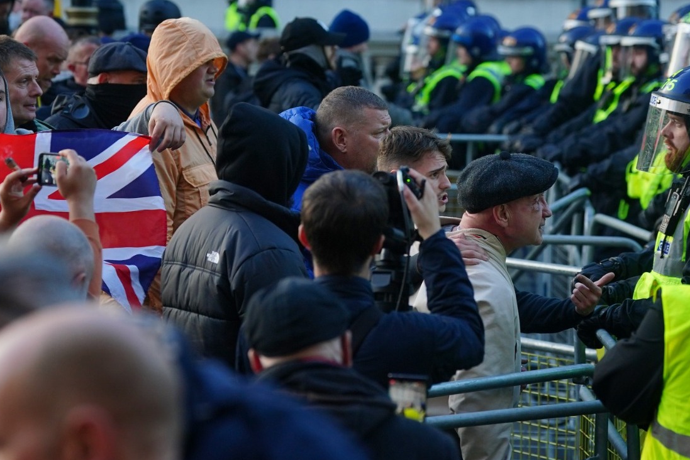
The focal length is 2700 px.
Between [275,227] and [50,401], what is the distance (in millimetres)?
5018

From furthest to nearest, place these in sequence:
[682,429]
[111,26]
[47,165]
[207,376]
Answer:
[111,26]
[47,165]
[682,429]
[207,376]

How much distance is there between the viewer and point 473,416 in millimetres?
8135

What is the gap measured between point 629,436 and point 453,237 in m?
0.93

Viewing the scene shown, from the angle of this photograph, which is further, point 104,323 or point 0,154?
point 0,154

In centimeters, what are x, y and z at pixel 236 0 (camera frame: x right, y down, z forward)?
(-140, -295, 3461)

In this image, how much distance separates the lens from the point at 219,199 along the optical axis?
878cm

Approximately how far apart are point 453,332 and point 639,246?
6.70 m

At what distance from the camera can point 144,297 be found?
32.0 feet

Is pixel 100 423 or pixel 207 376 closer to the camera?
pixel 100 423

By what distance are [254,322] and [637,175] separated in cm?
1116

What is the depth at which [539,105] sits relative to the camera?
1025 inches

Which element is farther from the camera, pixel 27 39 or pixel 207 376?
pixel 27 39

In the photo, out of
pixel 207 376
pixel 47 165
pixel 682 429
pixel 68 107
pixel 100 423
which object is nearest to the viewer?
pixel 100 423

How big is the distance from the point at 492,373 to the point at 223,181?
3.53 feet

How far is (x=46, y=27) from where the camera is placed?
14.0 metres

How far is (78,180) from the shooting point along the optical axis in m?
8.02

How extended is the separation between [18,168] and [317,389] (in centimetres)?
399

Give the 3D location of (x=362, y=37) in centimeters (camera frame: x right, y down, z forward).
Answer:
(15, -159, 2231)

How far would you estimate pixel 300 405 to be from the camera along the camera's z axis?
4.97 m

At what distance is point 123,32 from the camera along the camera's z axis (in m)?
36.1

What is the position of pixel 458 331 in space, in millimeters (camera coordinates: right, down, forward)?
(295, 265, 7037)

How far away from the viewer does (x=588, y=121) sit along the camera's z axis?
2248 cm
